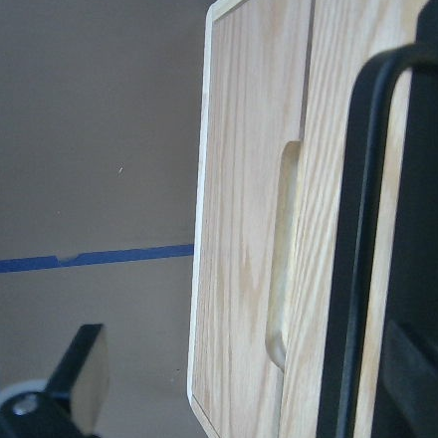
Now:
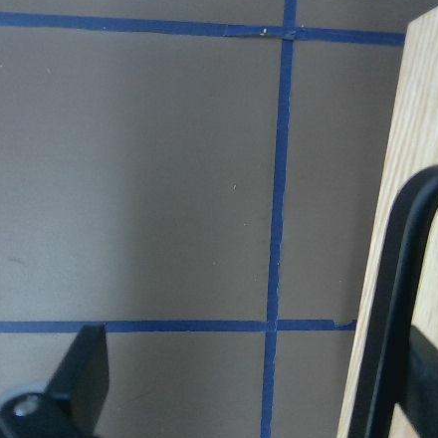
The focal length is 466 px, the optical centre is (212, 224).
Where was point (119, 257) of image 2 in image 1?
out of view
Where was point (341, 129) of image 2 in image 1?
[36, 40]
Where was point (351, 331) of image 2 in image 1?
[81, 266]
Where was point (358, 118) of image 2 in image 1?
[55, 28]
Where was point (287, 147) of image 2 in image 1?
out of view
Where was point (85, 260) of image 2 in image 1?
out of view
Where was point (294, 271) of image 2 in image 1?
out of view
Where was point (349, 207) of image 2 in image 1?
[57, 129]
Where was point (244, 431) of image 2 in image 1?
out of view
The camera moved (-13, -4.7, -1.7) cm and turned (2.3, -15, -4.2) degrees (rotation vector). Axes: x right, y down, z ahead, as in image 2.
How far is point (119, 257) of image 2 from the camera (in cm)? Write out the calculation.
In image 1: out of view, so can't triangulate
Depth ≈ 37.6 cm
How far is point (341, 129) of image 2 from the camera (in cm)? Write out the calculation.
In image 1: (36, 40)
Lens distortion: small
Corrected for the turn = (36, 40) rotated by (-2.3, 15, 4.2) degrees = (179, 64)
Parallax in x = 179 - 341 = -162 px
Pixels from centre = 179 - 212 = -33 px
Depth = (focal length * move right - pixels from centre * move ahead) / parallax = (466 * (-13) - (-33) * (-1.7)) / (-162) = (-6058 - 56.1) / (-162) = -6114.1 / (-162) = 37.7 cm
